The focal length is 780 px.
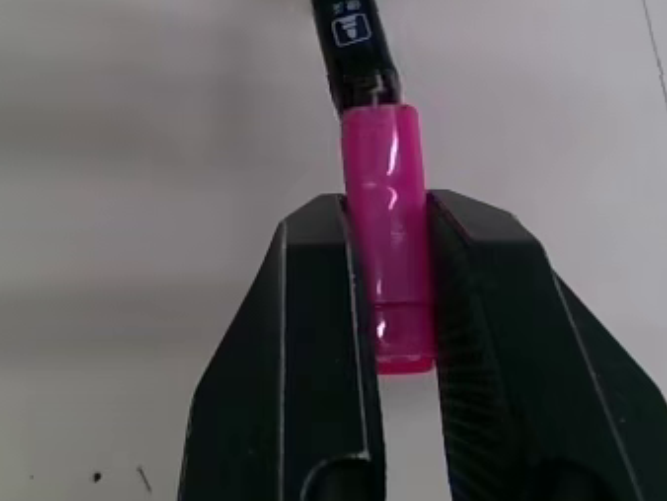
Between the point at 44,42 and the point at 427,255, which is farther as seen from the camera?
the point at 44,42

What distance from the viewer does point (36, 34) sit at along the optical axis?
15.6 centimetres

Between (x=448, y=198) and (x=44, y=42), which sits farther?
(x=44, y=42)

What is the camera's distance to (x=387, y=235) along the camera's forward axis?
0.095 metres

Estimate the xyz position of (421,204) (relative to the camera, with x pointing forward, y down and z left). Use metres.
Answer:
(0.097, -0.006, -0.011)

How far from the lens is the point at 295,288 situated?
0.074 meters

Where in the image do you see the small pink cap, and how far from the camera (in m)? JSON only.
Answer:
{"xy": [385, 225], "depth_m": 0.096}

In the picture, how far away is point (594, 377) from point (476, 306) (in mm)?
11

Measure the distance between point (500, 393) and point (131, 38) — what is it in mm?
130

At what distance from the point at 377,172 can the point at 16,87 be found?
0.091m

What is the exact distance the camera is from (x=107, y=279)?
154 mm

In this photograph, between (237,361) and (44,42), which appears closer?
(237,361)

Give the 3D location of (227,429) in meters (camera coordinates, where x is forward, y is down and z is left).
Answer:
(0.064, 0.014, 0.009)

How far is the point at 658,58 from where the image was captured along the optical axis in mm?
277

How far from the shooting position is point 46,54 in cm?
15.6

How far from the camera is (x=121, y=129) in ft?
0.534

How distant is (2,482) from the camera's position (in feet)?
0.453
